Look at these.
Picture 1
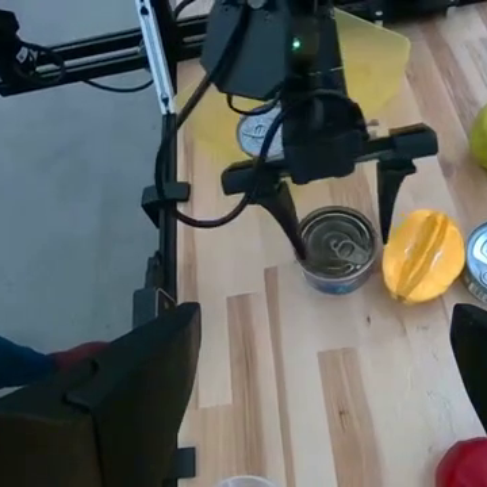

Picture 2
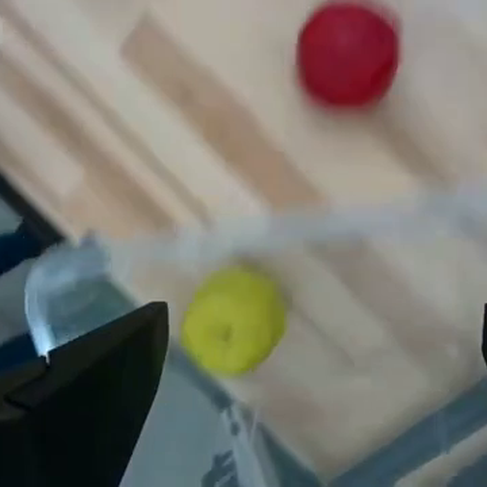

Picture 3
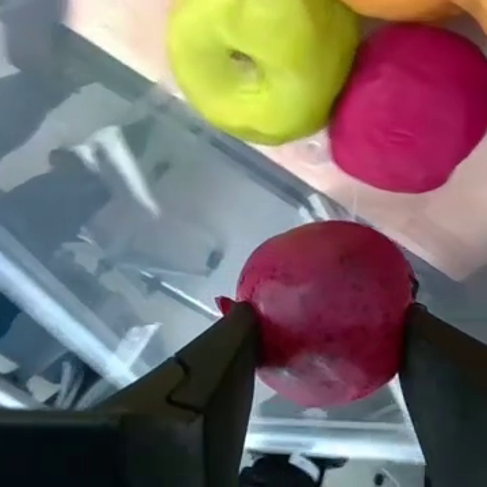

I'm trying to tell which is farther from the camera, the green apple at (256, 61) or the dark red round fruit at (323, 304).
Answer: The green apple, I'd say.
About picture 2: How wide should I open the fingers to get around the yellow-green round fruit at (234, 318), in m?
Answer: Something like 0.076 metres.
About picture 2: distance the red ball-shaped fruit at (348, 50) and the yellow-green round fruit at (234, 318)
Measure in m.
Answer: About 0.173 metres apart.
